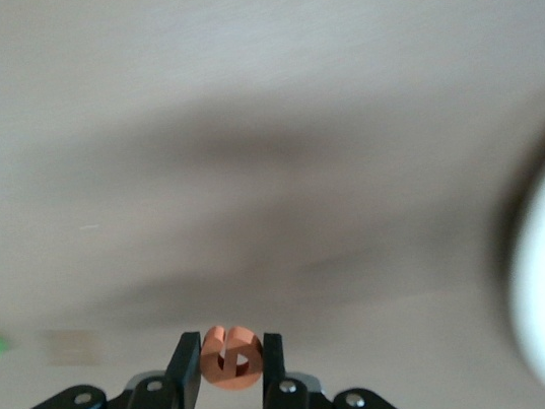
Q1. How far does the spot at [10, 76] lie from the point of view of this shot (meters)?
A1. 0.173

Q2. quick q: the spot at [456, 261] under 0.15m from the cam?
A2. no

Q3. What's the camera depth reading for the spot at [336, 213] (meters)?
A3. 0.193

Q4. Distance of the spot at [237, 187] from the lens (meters)?
A4. 0.188

